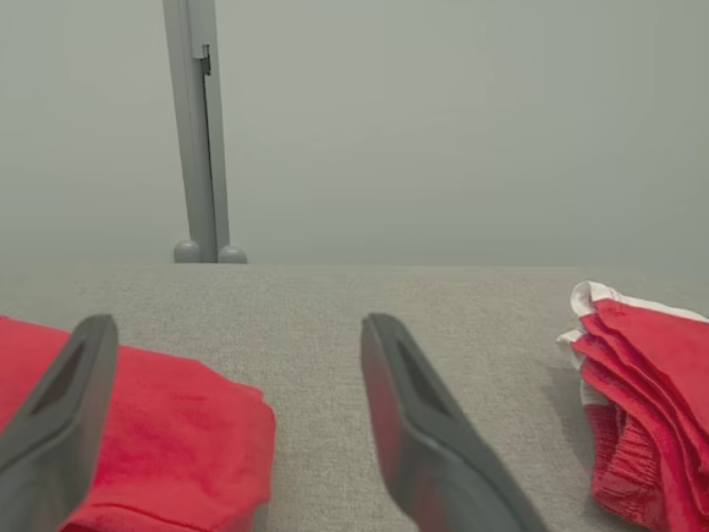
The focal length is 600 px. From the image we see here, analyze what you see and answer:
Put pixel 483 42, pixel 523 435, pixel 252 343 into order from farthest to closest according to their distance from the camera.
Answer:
1. pixel 483 42
2. pixel 252 343
3. pixel 523 435

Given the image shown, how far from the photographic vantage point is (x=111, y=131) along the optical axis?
29.01 inches

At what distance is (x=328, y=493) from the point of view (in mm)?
287

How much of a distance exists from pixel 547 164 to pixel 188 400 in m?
0.61

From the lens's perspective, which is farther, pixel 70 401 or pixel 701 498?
pixel 701 498

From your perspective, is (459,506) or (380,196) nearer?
(459,506)

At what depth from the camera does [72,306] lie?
42.1 centimetres

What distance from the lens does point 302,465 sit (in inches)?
11.81

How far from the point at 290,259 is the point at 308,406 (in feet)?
1.57

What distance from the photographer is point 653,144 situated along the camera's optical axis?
759mm

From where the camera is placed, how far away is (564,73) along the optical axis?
716mm

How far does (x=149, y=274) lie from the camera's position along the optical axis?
48.2cm

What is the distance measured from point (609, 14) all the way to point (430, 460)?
716 millimetres

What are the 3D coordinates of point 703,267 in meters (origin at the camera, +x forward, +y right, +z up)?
(0.833, 0.418, -0.002)

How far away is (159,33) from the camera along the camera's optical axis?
68.5 cm

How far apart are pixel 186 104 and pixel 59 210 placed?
9.59 inches

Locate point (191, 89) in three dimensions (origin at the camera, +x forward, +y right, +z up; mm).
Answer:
(720, -200, 217)

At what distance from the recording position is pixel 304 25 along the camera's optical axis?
0.68 metres

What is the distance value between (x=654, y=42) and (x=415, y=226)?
1.030 feet

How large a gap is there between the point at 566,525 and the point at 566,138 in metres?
0.55

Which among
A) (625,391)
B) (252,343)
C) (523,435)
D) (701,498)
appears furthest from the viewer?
(252,343)

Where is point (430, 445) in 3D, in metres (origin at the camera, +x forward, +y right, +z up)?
(0.082, 0.009, -0.023)

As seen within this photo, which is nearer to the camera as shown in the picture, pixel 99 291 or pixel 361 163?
pixel 99 291
